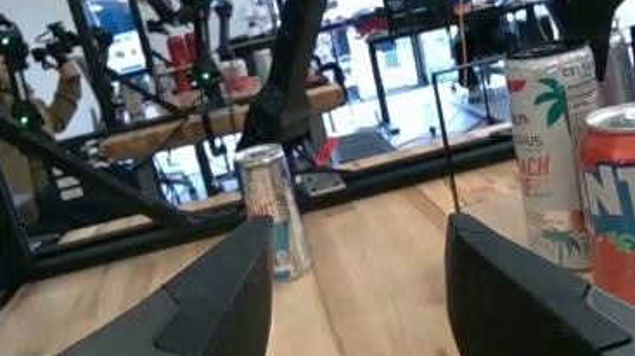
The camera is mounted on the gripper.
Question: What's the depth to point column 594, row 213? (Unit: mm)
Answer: About 290 mm.

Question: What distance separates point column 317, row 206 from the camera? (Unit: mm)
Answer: It's about 761 mm away.

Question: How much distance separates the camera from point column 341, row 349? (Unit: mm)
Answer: Depth: 448 mm.

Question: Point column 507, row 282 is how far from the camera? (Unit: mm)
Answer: 86 mm from the camera.

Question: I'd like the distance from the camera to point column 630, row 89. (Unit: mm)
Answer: Somewhere near 359 mm.

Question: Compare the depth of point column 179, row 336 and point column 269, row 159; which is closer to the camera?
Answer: Point column 179, row 336 is nearer the lens.

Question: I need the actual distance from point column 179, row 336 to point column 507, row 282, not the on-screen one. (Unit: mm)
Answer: It comes to 50 mm.

